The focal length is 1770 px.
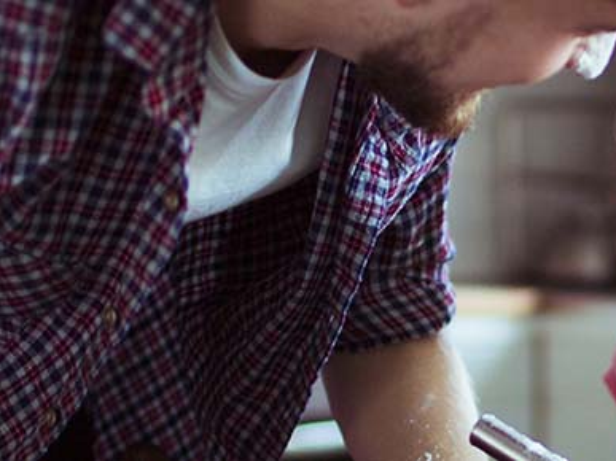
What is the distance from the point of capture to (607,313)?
360cm

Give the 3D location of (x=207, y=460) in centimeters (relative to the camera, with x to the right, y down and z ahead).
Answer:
(-8, 18, 144)

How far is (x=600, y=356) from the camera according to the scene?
11.8 ft

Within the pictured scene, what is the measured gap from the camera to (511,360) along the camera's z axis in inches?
141

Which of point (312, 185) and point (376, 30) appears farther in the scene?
point (312, 185)

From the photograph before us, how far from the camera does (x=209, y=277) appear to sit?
4.49 feet

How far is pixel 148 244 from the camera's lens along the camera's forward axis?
1.15 m

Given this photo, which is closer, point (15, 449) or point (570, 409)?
point (15, 449)

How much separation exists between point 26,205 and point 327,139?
0.23m

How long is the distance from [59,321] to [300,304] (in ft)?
0.59

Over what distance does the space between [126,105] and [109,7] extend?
64 millimetres

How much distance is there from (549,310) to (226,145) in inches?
98.7

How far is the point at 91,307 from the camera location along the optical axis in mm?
1216

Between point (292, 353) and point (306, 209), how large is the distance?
11 cm

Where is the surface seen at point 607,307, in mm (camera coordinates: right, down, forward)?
(616, 160, 3627)

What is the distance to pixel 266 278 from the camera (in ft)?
4.48

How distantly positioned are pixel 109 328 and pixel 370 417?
0.85 ft

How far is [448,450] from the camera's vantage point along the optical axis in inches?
52.5

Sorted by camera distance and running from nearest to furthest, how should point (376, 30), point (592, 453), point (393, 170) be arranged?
point (376, 30) < point (393, 170) < point (592, 453)

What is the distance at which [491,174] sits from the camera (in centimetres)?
362

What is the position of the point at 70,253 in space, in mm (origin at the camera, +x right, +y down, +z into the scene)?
(-151, 15, 1178)

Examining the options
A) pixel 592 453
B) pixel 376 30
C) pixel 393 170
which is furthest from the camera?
pixel 592 453
